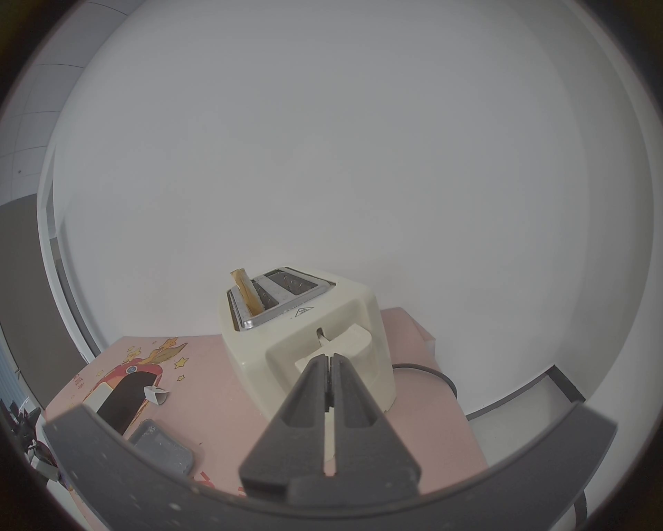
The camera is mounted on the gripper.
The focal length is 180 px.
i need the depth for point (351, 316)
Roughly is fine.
Roughly 13 centimetres from the viewpoint.
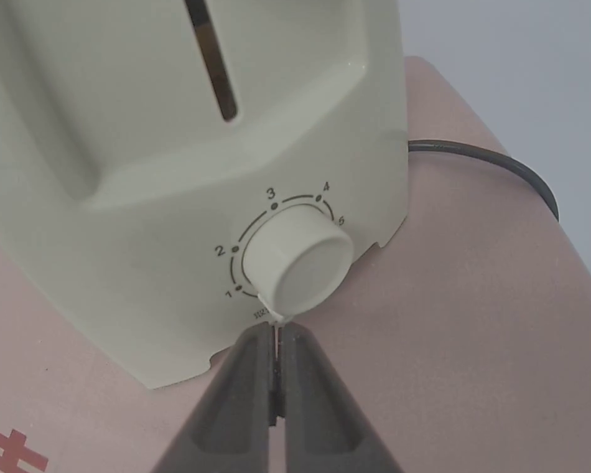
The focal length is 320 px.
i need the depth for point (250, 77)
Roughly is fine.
Roughly 7 centimetres from the viewpoint.
